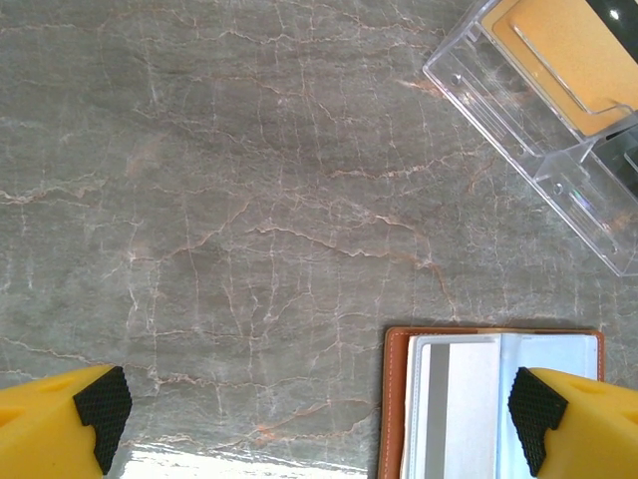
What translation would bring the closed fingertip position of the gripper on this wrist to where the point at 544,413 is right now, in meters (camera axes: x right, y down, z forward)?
(0.047, 0.002, -0.012)

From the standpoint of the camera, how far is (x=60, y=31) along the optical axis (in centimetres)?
17.2

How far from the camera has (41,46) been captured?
16.9cm

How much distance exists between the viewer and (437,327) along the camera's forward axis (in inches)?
8.74

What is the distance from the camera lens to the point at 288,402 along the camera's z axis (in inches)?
7.69

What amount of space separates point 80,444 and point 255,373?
0.389 ft

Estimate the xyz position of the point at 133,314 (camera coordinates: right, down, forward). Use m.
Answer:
(-0.082, 0.033, 0.176)

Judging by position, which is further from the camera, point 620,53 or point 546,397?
point 620,53

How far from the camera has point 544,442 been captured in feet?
0.267

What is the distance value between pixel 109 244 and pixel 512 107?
0.241 m

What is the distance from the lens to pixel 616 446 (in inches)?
2.48

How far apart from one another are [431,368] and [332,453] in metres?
0.068

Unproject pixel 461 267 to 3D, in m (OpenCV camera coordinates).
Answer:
(0.086, 0.016, 0.229)

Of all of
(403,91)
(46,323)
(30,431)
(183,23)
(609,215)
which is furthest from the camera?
(609,215)

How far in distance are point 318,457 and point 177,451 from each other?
69 mm

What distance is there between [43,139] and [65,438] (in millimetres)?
144

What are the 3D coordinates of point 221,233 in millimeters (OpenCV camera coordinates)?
(-44, -4, 189)

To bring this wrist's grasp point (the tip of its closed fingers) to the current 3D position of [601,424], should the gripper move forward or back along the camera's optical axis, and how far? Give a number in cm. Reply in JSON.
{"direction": "back", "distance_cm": 2.8}

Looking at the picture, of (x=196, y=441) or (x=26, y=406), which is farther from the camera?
(x=196, y=441)

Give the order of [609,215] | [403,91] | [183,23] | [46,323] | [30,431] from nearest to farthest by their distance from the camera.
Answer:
1. [30,431]
2. [46,323]
3. [183,23]
4. [403,91]
5. [609,215]

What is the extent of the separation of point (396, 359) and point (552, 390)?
5.31 inches

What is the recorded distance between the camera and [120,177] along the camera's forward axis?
0.177 m

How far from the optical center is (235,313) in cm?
18.9

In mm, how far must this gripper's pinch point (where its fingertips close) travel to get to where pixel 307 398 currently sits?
114

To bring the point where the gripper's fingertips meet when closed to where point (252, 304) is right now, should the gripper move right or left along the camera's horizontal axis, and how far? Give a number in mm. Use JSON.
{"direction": "left", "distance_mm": 31}

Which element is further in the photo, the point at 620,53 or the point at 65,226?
the point at 620,53

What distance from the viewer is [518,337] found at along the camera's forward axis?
22.7cm
